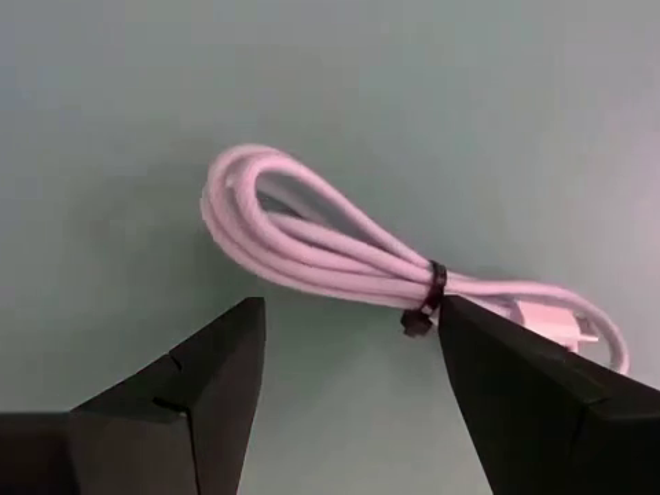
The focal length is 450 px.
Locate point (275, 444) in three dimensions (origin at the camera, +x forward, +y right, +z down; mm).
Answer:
(111, -13, 49)

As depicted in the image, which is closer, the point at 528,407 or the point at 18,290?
the point at 528,407

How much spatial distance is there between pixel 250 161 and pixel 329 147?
1.01 inches

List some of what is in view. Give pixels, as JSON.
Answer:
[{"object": "black tie", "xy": [439, 281]}]

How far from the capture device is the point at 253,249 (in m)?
0.094

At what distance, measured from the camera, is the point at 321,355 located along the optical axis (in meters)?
0.115

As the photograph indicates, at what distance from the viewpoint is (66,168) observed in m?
0.101

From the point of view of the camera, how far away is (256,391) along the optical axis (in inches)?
3.81

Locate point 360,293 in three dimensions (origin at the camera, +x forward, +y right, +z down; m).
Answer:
(0.104, 0.007, 0.011)

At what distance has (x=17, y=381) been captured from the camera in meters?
0.101

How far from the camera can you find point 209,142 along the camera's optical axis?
0.108 metres

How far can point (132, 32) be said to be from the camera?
0.343ft

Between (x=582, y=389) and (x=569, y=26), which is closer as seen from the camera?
(x=582, y=389)

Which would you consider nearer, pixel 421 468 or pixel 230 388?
pixel 230 388

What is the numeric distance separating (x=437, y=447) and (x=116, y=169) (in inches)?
4.24

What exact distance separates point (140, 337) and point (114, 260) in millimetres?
19

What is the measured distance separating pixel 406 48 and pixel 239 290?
78 millimetres

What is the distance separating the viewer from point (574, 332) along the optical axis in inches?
4.38
